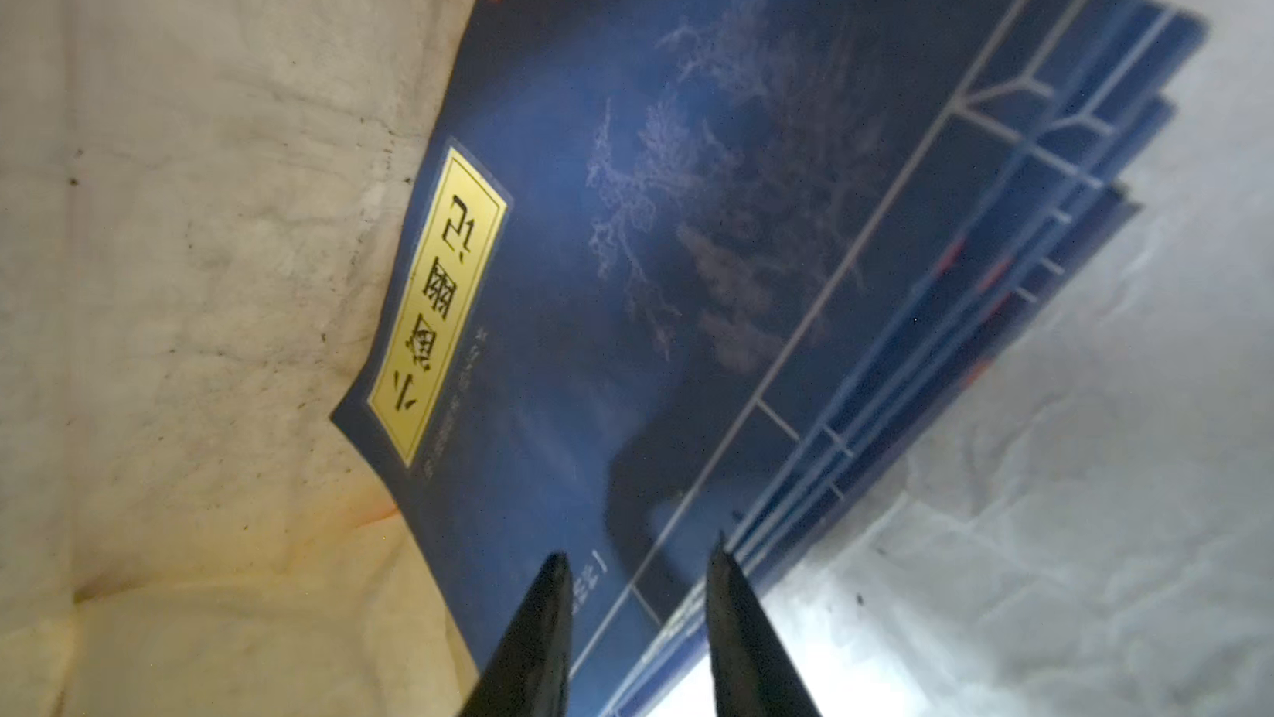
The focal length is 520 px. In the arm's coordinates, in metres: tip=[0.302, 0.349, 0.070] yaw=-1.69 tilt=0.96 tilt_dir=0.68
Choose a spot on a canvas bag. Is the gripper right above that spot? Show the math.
Canvas bag: at (156, 243)
Spot straight below the gripper: (675, 580)
Error right in the picture: about -0.105 m
Error up in the picture: about 0.066 m
Picture right, in the arm's axes = (cos(yaw), sin(yaw)) = (cos(-1.69), sin(-1.69)) = (-0.119, -0.993)
Picture up, in the arm's axes = (-sin(yaw), cos(yaw)) = (0.993, -0.119)
Move = error right * picture right + error up * picture up = -0.105 * (-0.119, -0.993) + 0.066 * (0.993, -0.119) = (0.078, 0.096) m
Goal = tip + move = (0.302, 0.349) + (0.078, 0.096) = (0.380, 0.445) m
Distance to move = sqrt(0.078^2 + 0.096^2) = 0.124 m
Lined up (within 0.02 m)? 0.124 >= 0.02, so no
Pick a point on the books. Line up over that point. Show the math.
Books: at (639, 203)
Spot straight below the gripper: (675, 580)
Error right in the picture: about -0.001 m
Error up in the picture: about 0.068 m
Picture right, in the arm's axes = (cos(yaw), sin(yaw)) = (cos(-1.69), sin(-1.69)) = (-0.119, -0.993)
Picture up, in the arm's axes = (-sin(yaw), cos(yaw)) = (0.993, -0.119)
Move = error right * picture right + error up * picture up = -0.001 * (-0.119, -0.993) + 0.068 * (0.993, -0.119) = (0.068, -0.007) m
Goal = tip + move = (0.302, 0.349) + (0.068, -0.007) = (0.370, 0.342) m
Distance to move = sqrt(0.068^2 + (-0.007)^2) = 0.068 m
Already lined up (within 0.02 m)? 0.068 >= 0.02, so no
